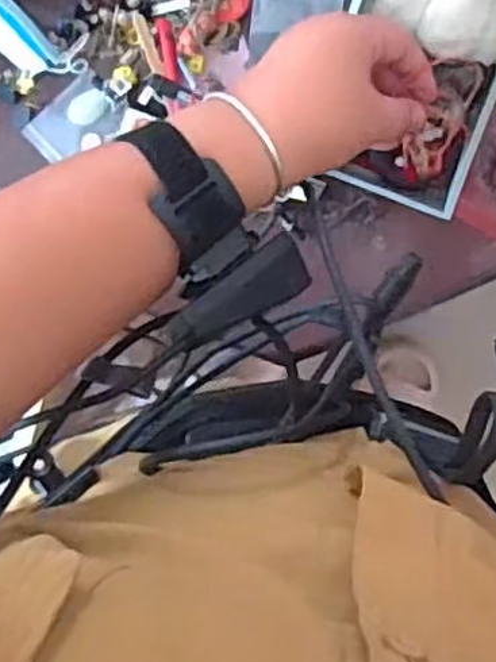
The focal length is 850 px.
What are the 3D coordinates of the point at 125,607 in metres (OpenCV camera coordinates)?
(-0.029, 0.064, 0.218)

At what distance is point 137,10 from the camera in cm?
69.1

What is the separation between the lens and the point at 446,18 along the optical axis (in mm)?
463

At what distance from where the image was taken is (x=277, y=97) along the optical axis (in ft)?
1.27

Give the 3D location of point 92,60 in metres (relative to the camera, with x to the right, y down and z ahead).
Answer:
(-0.133, -0.231, 0.696)

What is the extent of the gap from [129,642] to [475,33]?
0.38 m

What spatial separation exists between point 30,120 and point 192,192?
39.5 cm

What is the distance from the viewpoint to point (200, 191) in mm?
367

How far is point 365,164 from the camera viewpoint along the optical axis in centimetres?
50.3

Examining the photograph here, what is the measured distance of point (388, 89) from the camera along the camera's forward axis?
0.46 m

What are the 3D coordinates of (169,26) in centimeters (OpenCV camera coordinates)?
(-6.6, -25.5, 67.8)

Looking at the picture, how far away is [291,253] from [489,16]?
7.48 inches

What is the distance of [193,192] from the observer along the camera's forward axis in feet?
1.20

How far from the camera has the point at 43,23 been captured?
26.69 inches

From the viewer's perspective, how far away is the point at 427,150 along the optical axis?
0.49 meters
